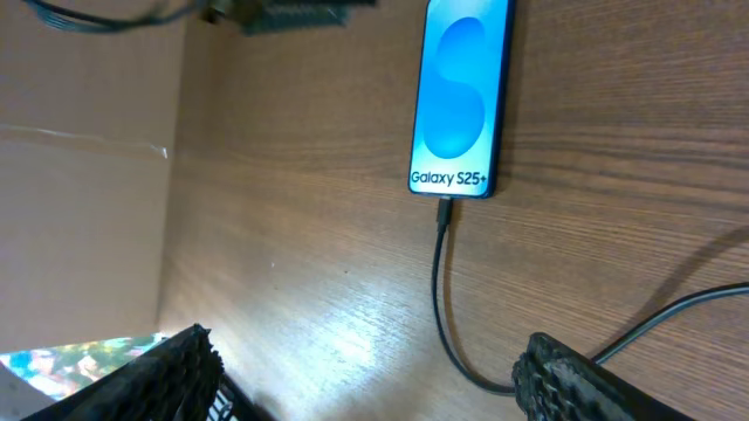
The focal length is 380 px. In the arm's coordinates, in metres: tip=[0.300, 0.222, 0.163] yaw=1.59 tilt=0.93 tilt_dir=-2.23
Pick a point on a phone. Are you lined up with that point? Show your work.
Phone: at (469, 23)
Going straight down, the gripper lands at: (593, 292)
Offset right in the image ≈ -0.069 m
Offset up in the image ≈ 0.186 m
Image right, in the arm's axes = (cos(yaw), sin(yaw)) = (cos(1.59), sin(1.59)) = (-0.019, 1.000)
Image up, in the arm's axes = (-sin(yaw), cos(yaw)) = (-1.000, -0.019)
Move = offset right × image right + offset up × image up = -0.069 × (-0.019, 1.000) + 0.186 × (-1.000, -0.019) = (-0.185, -0.073) m
New position = tip + move = (0.300, 0.222) + (-0.185, -0.073) = (0.115, 0.149) m
Length of the move = √((-0.185)² + (-0.073)²) = 0.199 m
Lined up (within 0.02 m)? 0.199 ≥ 0.02, so no
